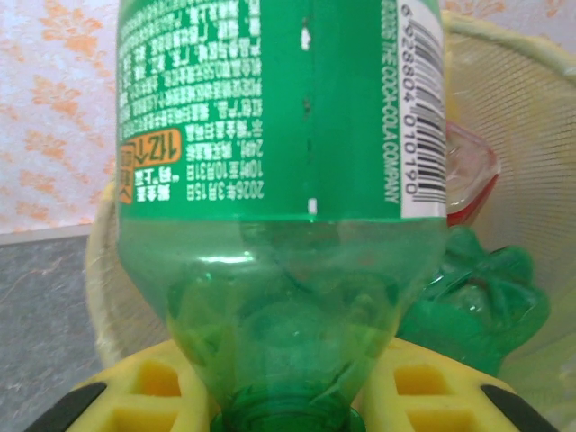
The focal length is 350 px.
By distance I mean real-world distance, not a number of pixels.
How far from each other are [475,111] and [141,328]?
9.08 inches

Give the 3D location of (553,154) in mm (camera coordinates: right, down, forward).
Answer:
(139, -31, 185)

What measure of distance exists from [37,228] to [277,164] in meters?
0.725

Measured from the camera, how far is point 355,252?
0.204 ft

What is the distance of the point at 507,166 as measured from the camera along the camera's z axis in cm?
22.0

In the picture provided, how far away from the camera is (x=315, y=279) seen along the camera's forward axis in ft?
0.198

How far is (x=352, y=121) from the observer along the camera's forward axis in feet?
0.202

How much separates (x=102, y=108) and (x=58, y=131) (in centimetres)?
8.0

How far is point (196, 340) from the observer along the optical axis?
0.064 m

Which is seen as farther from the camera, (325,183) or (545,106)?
(545,106)

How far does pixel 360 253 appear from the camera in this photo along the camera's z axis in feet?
0.205

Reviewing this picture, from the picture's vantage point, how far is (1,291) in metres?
0.548

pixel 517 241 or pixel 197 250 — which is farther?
pixel 517 241

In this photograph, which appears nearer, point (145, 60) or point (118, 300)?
point (145, 60)

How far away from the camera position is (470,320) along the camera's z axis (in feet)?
0.494

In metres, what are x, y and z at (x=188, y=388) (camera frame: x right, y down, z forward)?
(-0.019, 0.032, 0.063)

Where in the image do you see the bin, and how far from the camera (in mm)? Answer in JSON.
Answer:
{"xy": [513, 99], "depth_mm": 200}

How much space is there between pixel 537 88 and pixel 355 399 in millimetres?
200

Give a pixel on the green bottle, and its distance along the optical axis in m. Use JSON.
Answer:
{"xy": [288, 180], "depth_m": 0.059}
